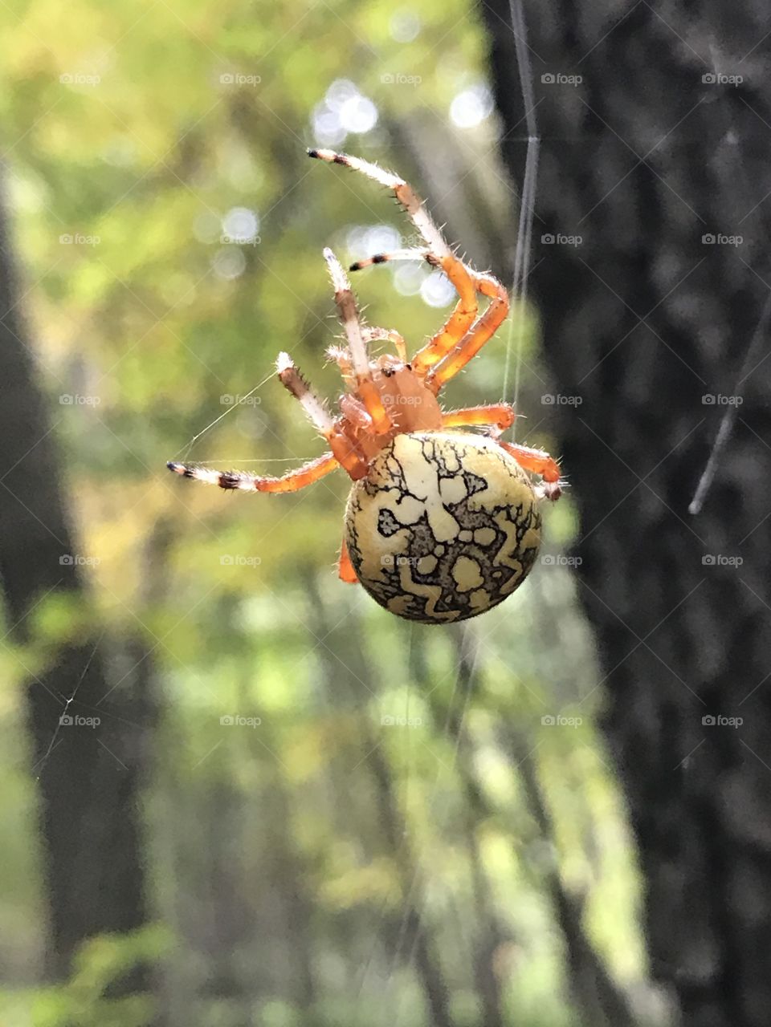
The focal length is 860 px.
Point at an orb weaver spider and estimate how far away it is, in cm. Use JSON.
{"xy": [414, 454], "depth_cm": 5.9}
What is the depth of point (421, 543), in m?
0.06
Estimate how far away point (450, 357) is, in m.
0.07
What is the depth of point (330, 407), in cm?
6.3
